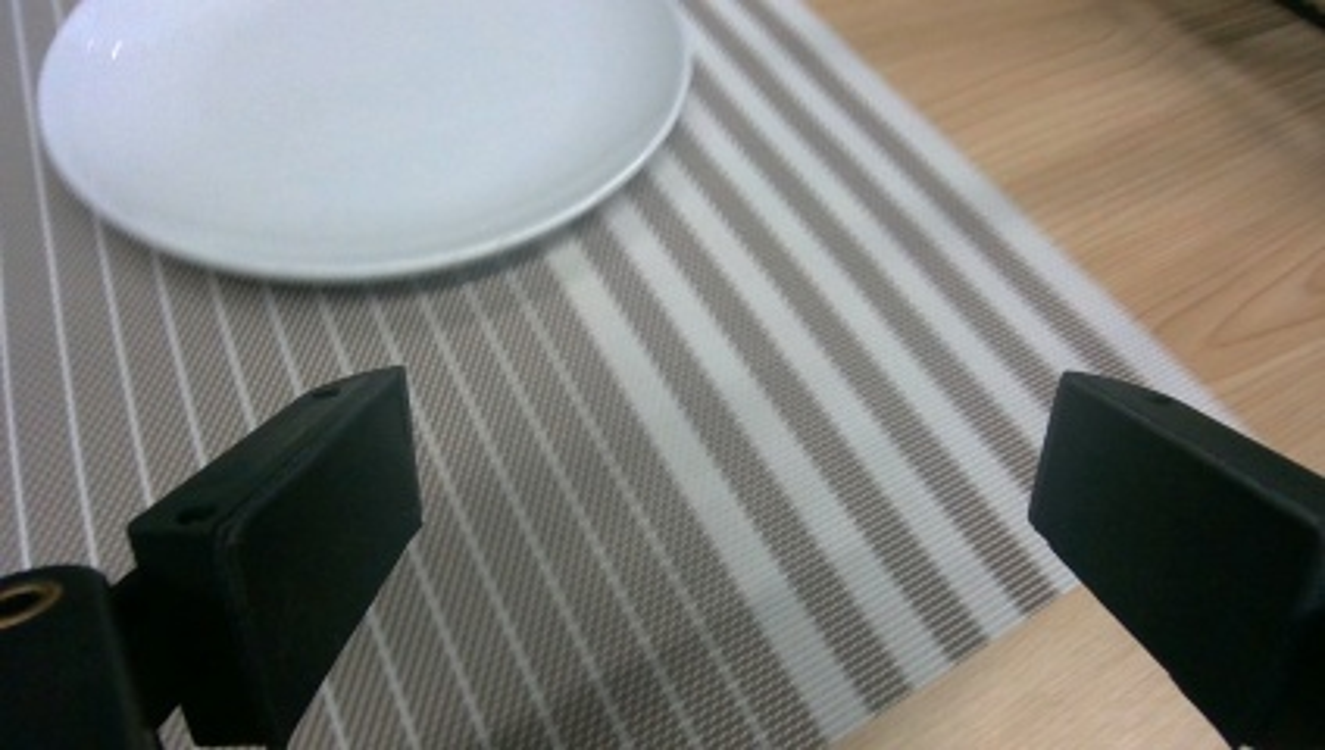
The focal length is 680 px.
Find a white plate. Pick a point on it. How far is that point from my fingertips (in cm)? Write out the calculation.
Where the fingertips would meet: pixel (720, 420), depth ≈ 11.4 cm
White plate: pixel (357, 132), depth ≈ 22.2 cm
Forward = object depth - fingertip depth = 22.2 - 11.4 = 10.8 cm
Right of the fingertips ≈ -11.0 cm
Down from the fingertips ≈ -8.7 cm
Distance = √(forward² + right² + down²) = √(10.8² + (-11.0)² + (-8.7)²) = 17.7 cm
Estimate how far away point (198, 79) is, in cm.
22.8
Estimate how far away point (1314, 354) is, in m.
0.205
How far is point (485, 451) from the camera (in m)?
0.171
